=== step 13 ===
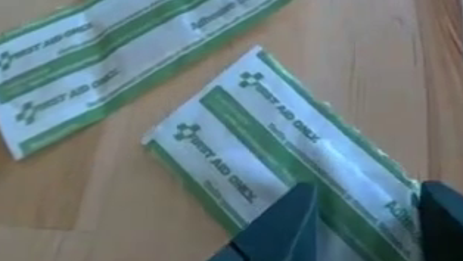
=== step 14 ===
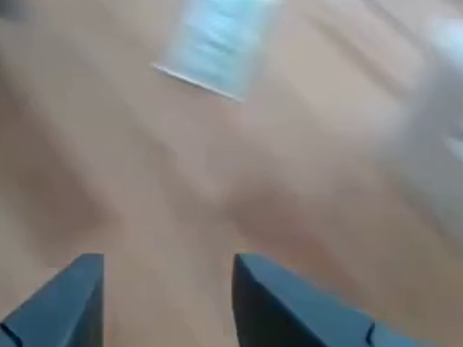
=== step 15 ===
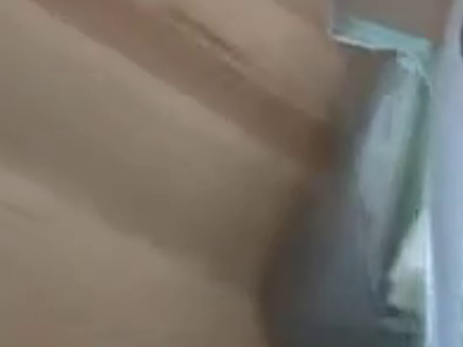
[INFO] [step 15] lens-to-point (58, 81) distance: 22.0 cm
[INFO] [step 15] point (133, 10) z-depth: 23.3 cm
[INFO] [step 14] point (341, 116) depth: 32.8 cm
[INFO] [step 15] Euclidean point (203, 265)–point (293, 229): 2.9 cm
